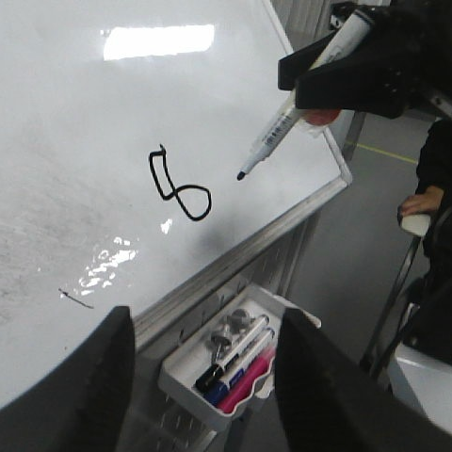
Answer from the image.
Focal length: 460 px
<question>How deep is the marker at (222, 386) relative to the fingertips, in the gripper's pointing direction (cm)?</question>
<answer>27.7 centimetres.</answer>
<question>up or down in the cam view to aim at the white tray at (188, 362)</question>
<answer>Down.</answer>
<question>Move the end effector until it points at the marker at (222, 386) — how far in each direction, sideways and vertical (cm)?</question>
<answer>Right by 1.7 centimetres and down by 26.0 centimetres.</answer>
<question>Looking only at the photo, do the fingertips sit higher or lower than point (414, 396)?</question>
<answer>Higher.</answer>
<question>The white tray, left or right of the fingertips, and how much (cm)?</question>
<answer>Left by 1.8 centimetres.</answer>
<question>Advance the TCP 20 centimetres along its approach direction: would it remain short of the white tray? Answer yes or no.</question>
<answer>Yes.</answer>
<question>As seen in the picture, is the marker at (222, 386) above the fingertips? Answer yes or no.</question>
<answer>No.</answer>
